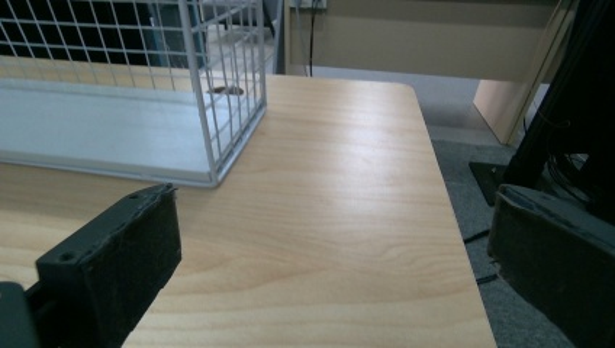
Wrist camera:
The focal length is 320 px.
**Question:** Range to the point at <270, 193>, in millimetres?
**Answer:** Approximately 257 mm.

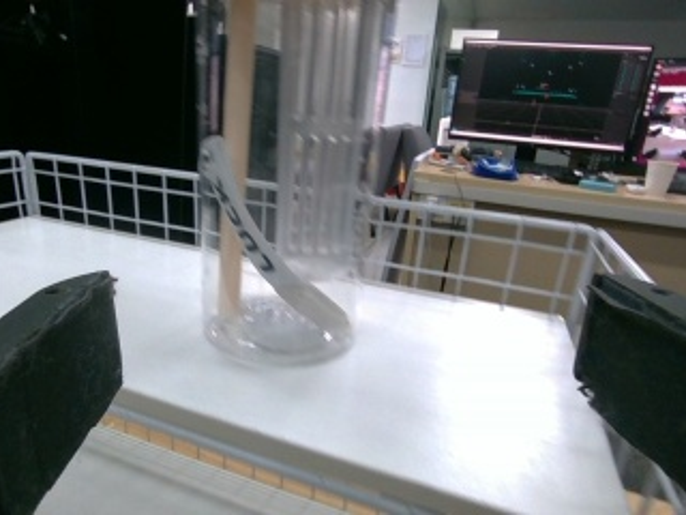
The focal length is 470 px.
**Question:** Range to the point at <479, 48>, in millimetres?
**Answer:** Approximately 1735 mm.

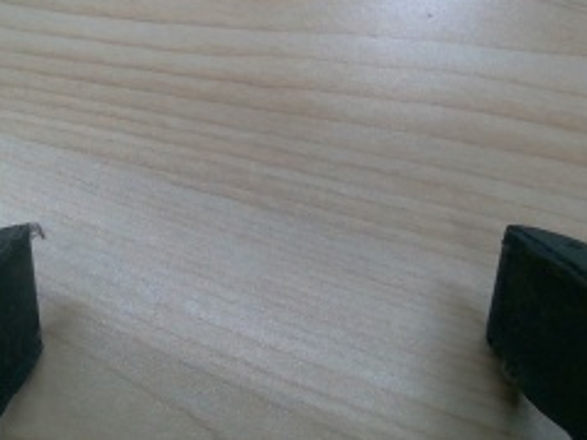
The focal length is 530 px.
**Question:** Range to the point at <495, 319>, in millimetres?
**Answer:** Approximately 104 mm.

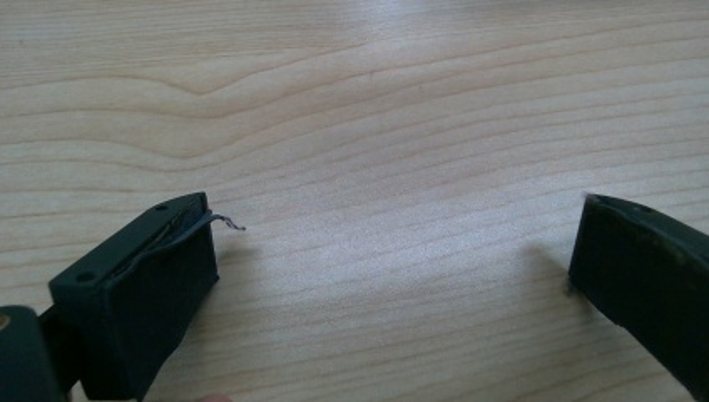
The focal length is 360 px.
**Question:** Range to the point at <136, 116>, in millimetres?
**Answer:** Approximately 153 mm.

